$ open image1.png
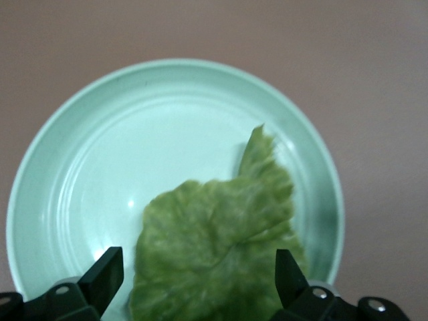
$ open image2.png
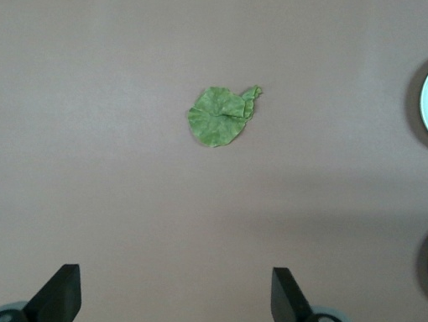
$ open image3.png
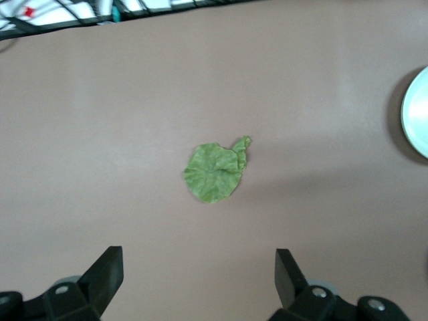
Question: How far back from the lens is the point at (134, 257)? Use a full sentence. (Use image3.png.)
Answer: Looking through the camera, the point at (134, 257) is about 0.510 m away.

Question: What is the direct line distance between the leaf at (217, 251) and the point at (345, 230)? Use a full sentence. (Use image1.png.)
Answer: In the real scene, the leaf at (217, 251) and the point at (345, 230) are separated by 0.102 m, point to point.

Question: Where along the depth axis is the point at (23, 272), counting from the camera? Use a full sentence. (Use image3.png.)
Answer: The point at (23, 272) sits 0.510 m from the camera.

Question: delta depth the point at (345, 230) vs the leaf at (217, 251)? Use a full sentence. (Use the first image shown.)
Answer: Depth-wise, the point at (345, 230) exceeds the leaf at (217, 251) by 0.034 m.

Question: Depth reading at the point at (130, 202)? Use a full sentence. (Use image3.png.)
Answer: The point at (130, 202) lies at roughly 0.506 m from the camera.

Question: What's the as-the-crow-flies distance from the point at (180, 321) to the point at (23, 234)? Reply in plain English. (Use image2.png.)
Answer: Straight-line distance, the point at (180, 321) to the point at (23, 234): 0.361 m.

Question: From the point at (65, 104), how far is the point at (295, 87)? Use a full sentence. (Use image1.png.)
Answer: The actual distance between the point at (65, 104) and the point at (295, 87) is close to 0.186 m.

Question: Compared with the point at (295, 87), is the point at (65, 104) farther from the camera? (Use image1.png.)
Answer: No.

